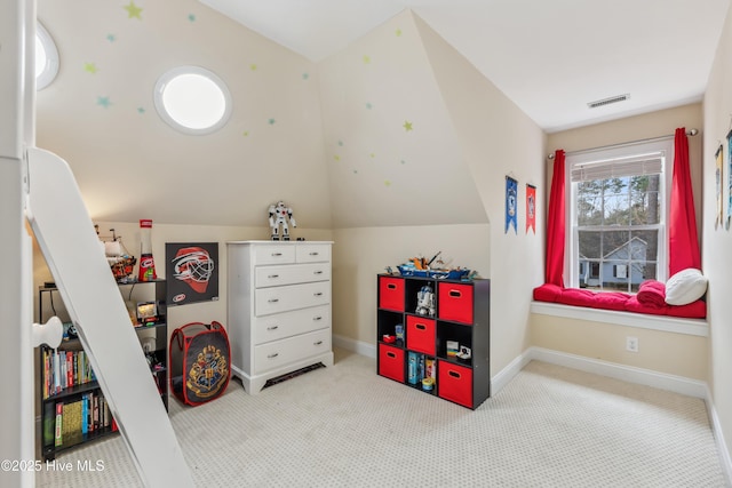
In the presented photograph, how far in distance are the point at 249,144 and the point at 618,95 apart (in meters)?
3.07

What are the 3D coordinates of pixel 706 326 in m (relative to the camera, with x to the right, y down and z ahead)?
(2.60, 0.63, 2.52)

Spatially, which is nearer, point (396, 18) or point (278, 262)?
point (396, 18)

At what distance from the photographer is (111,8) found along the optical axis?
1.64 metres

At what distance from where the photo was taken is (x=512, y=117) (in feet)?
9.77

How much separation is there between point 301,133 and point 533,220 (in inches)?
98.3

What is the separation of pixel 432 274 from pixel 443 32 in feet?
5.58

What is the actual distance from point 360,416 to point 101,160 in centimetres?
238

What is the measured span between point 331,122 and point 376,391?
2243 millimetres

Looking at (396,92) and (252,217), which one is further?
(252,217)

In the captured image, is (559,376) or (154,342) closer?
(154,342)

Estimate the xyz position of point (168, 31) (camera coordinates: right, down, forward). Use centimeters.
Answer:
(-109, -118, 183)

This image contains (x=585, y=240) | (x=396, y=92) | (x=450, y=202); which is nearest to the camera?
(x=396, y=92)

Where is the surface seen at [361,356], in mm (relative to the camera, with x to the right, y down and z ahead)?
(-42, 1180, 3475)

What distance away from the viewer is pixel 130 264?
225 centimetres

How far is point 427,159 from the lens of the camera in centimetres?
254

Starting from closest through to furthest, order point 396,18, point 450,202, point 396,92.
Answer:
point 396,18 → point 396,92 → point 450,202

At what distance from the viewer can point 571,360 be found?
3166mm

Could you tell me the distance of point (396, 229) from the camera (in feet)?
10.7

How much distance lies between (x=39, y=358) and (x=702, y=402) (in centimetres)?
461

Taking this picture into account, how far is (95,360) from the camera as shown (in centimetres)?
59

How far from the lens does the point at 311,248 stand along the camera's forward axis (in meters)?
3.00

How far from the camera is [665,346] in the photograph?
107 inches
